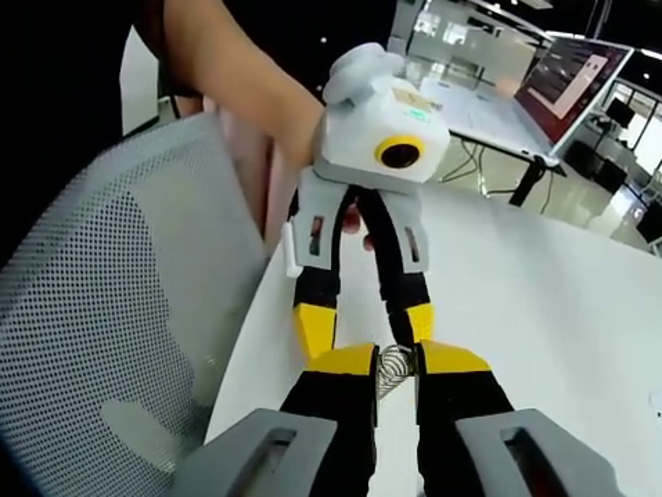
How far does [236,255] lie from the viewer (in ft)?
0.926

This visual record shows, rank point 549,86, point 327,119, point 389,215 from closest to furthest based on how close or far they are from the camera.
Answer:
point 327,119, point 389,215, point 549,86

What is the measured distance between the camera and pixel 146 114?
6.725 feet

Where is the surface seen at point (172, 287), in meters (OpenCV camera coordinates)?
(-0.128, 0.033, 0.210)

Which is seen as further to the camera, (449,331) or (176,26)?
(449,331)

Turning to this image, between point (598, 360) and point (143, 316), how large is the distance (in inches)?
20.73

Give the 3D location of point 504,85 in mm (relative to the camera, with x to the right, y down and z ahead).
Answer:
(2811, -2722, 3706)

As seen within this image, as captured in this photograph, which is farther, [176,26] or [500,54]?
[500,54]

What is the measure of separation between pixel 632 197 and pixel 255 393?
5702 mm

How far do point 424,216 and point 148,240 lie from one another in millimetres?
382

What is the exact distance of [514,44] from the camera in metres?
3.280

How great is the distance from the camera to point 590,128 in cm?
300.4

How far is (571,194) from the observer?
8.885 ft

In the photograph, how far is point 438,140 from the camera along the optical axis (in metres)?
0.143

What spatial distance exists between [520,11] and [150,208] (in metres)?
5.834

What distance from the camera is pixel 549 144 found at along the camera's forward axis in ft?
1.159

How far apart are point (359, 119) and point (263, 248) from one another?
216 mm

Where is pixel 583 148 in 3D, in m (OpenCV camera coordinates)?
(3.794, -1.463, 3.048)

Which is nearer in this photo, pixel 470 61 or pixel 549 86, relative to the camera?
pixel 549 86

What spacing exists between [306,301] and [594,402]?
1.243 feet

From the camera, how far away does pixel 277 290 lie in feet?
0.997

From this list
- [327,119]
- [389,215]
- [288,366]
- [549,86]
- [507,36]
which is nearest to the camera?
[327,119]

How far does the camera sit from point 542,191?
253.5cm
